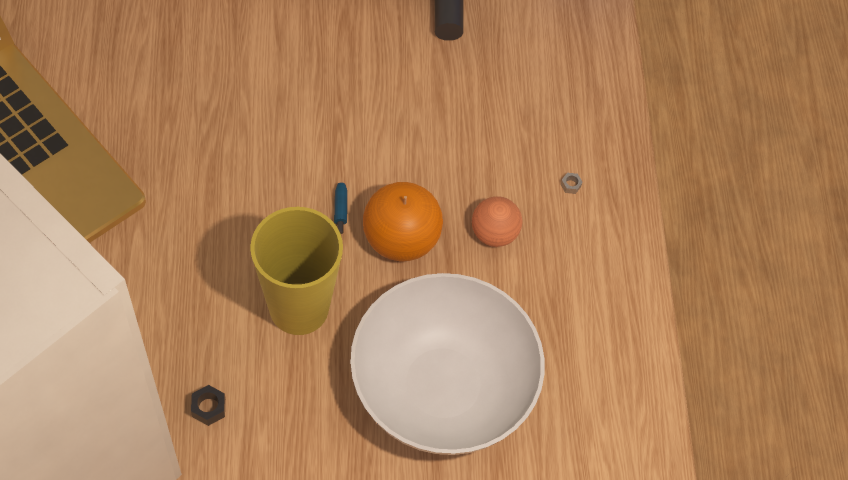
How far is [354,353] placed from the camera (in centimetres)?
105.2

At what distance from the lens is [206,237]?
1148 millimetres

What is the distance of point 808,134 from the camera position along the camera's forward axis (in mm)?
2048

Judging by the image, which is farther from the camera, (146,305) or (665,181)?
(665,181)

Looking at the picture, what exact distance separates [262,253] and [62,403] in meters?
0.291

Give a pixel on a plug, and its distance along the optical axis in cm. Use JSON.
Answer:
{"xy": [340, 206], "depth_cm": 115.8}

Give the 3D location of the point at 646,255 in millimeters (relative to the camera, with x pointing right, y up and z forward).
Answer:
(191, -13, 1167)

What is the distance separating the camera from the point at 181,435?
106.4cm

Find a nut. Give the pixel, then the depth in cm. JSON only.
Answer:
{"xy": [203, 396], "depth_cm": 107.2}

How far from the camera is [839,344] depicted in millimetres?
1885

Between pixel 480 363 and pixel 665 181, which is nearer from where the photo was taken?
pixel 480 363

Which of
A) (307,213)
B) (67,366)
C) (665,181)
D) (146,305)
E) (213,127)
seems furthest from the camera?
(665,181)

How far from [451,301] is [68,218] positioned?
32.8 cm

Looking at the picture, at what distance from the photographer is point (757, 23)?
2141 millimetres

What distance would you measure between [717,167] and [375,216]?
1022 mm

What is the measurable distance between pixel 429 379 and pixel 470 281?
0.282 ft

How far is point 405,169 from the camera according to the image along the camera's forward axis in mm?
1192

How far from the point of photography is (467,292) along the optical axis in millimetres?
1099

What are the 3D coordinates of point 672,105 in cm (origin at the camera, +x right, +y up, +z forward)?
(37.7, 20.4, 205.7)
